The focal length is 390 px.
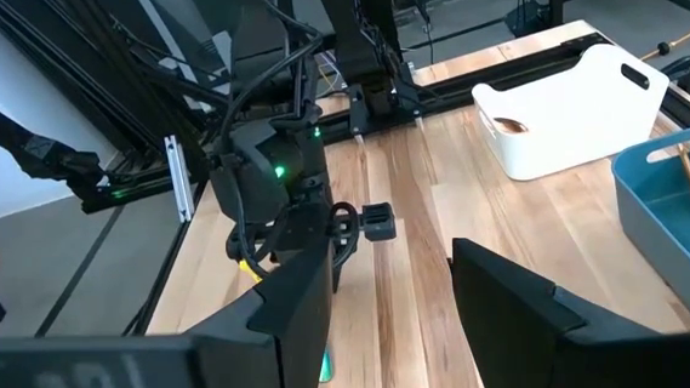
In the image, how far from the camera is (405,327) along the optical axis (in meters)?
0.41

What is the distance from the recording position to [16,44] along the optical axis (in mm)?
2344

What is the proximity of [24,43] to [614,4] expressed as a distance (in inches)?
140.31

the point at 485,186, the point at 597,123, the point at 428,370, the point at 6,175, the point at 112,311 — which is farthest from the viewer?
the point at 6,175

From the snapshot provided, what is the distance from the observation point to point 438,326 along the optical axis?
1.307 feet

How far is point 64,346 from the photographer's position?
0.120ft

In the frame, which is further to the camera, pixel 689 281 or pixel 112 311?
pixel 112 311

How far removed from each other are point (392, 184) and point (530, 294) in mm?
510

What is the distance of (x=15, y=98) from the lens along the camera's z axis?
245.0 centimetres

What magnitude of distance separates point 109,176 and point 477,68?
0.77m

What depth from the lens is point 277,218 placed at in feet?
1.14

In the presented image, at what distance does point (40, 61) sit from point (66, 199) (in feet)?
3.33

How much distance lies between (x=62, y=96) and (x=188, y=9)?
1.47 m

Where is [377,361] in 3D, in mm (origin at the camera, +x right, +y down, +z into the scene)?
(33, 167, 394)

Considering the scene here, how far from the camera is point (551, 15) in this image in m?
2.31

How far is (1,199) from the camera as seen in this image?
2.91m

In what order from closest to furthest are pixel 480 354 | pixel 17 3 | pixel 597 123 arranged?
pixel 480 354 < pixel 597 123 < pixel 17 3

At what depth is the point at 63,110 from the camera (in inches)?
105.08

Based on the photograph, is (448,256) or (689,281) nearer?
(689,281)

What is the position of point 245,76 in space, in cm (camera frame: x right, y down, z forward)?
(-9.0, -10.6, 35.7)

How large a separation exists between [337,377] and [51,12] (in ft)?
9.80

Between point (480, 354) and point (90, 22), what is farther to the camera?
point (90, 22)

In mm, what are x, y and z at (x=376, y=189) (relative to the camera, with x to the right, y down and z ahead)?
(47, -7, 580)
